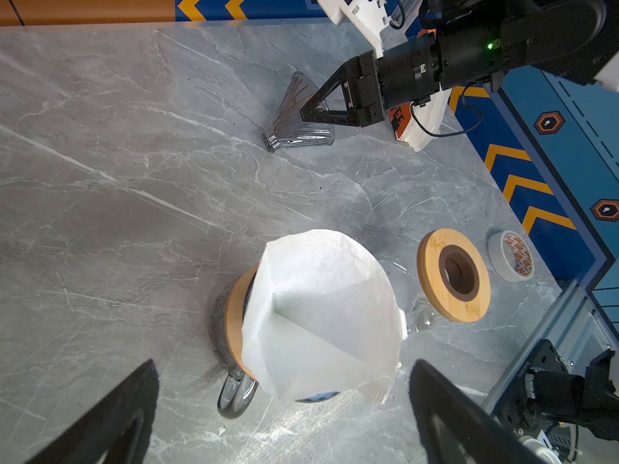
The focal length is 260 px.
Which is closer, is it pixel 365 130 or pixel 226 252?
pixel 226 252

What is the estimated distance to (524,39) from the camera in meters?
0.225

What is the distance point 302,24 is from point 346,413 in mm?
633

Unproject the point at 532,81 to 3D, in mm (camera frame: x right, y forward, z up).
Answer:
(464, 587, 296)

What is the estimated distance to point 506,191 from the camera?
0.694 meters

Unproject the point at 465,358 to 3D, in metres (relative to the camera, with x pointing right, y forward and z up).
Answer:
(0.247, 0.447, -0.189)

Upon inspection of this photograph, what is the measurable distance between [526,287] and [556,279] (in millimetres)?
188

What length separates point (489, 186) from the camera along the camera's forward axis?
24.55 inches

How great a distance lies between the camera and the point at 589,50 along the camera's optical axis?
213 mm

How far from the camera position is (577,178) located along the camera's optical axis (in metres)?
0.594

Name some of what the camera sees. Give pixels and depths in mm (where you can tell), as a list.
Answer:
- clear ribbed glass dripper (298,120)
- white paper coffee filter (322,317): 213 mm

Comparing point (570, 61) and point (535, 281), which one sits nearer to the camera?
point (570, 61)

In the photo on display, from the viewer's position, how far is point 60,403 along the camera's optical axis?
22.0cm

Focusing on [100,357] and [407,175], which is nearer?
[100,357]

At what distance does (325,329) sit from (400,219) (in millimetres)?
319

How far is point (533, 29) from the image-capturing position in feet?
0.719

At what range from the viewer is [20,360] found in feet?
0.707

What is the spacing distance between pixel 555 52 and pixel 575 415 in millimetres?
459
